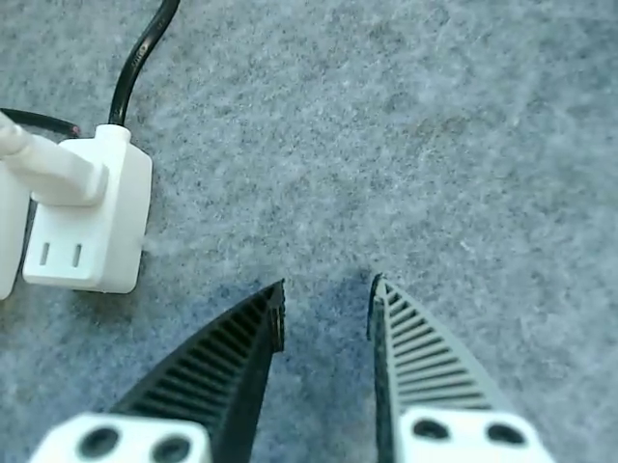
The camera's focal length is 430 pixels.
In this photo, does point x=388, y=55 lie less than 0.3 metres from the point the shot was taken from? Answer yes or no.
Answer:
yes
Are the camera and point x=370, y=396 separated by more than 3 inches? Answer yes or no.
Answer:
yes
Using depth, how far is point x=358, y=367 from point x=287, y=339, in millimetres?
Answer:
28
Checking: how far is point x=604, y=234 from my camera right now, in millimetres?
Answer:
141
